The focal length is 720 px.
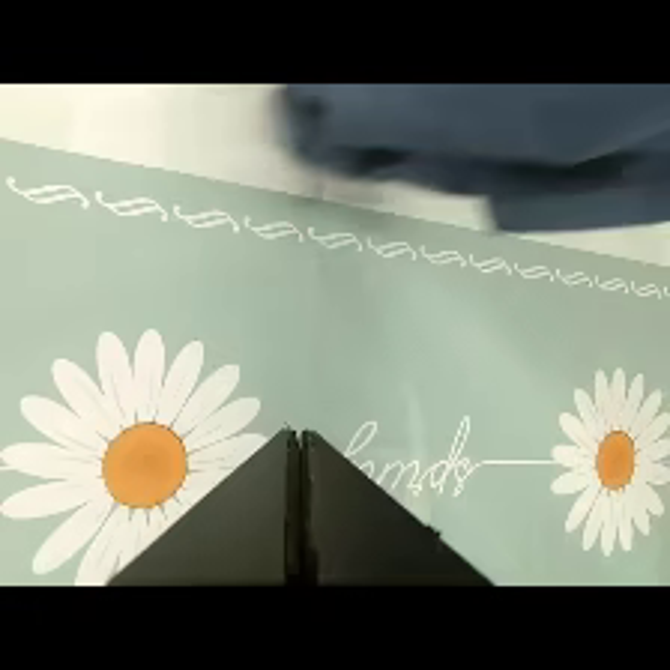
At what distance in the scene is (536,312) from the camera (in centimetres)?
43.6

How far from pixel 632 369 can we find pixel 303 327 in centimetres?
25.0

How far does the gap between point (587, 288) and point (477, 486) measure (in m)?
0.15

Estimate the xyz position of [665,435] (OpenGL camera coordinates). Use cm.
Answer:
(24.4, -6.1, -49.5)

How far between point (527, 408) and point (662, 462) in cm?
13.4

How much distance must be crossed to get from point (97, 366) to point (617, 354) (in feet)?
1.10

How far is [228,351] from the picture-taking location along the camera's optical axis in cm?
33.8

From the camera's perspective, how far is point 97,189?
30.8 cm

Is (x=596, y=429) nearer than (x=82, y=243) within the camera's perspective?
No

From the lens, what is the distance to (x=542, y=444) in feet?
1.44

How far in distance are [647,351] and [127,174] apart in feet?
1.18

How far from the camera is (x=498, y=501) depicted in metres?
0.42

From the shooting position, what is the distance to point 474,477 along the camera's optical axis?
41.3cm

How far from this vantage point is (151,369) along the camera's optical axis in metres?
0.32

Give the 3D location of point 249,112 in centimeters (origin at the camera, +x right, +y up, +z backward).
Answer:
(-3.0, 11.2, -34.2)

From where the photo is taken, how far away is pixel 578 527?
1.492ft

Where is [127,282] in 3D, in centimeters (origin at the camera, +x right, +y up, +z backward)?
(-8.1, 2.8, -31.5)

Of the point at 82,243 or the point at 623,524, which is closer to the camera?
the point at 82,243

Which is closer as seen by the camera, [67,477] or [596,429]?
[67,477]

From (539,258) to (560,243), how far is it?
0.066ft

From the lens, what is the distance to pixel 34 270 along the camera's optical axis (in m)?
0.30
